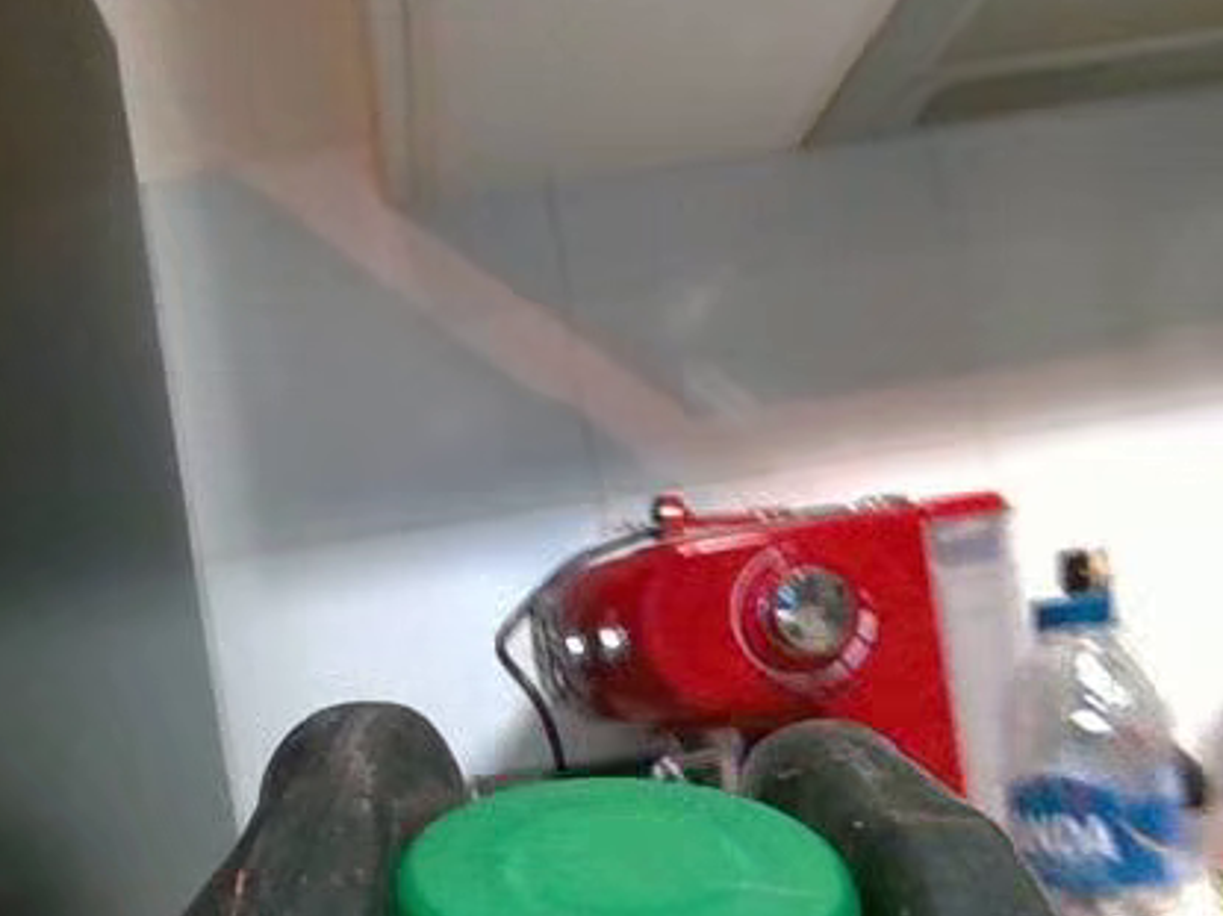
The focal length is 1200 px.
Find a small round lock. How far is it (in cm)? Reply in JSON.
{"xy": [811, 605], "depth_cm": 63.0}
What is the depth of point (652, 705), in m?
0.655
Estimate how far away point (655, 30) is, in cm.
67.0
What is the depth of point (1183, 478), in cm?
88.3
